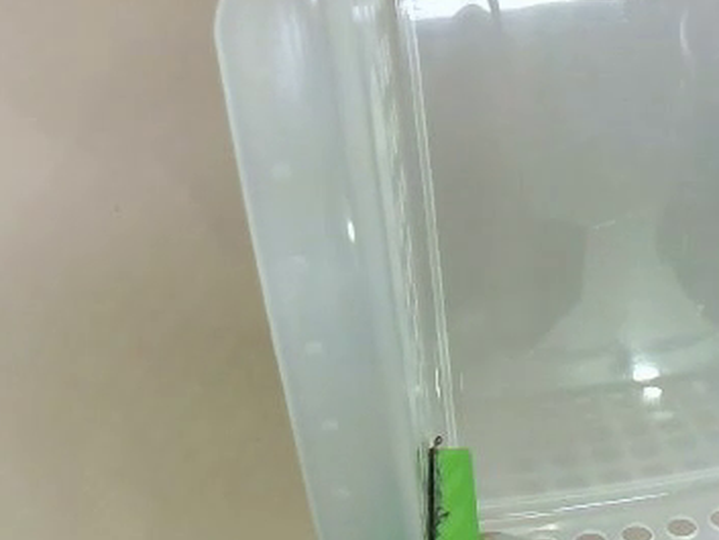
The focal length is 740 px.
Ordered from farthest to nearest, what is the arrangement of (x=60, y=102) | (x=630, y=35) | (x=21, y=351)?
(x=21, y=351)
(x=60, y=102)
(x=630, y=35)

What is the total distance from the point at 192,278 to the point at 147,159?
3.6cm

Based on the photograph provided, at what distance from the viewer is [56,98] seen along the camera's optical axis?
195 mm

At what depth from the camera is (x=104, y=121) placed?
7.66 inches

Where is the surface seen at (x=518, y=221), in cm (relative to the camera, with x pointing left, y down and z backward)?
(-4.0, -1.2, -18.3)

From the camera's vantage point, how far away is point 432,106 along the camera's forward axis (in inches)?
6.97

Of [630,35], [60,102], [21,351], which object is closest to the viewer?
[630,35]

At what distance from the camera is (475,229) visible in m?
0.19

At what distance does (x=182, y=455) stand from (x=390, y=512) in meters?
0.15

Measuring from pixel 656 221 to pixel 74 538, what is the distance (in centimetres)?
23.1

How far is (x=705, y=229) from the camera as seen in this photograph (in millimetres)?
177

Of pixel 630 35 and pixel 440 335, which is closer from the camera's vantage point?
pixel 630 35

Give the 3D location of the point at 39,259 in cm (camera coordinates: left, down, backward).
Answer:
(9.9, -0.3, -21.4)

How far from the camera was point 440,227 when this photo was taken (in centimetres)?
18.8

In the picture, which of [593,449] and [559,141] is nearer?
[559,141]

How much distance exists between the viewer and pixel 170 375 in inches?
8.66

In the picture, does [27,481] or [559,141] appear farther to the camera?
[27,481]

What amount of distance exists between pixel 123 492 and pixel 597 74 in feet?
0.66

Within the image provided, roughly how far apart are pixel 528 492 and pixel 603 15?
0.14 meters

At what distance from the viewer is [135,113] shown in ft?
0.63

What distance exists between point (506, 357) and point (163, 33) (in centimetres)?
12.9

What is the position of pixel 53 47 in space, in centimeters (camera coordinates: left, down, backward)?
(8.6, -6.2, -18.9)

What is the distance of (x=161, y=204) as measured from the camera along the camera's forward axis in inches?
7.88
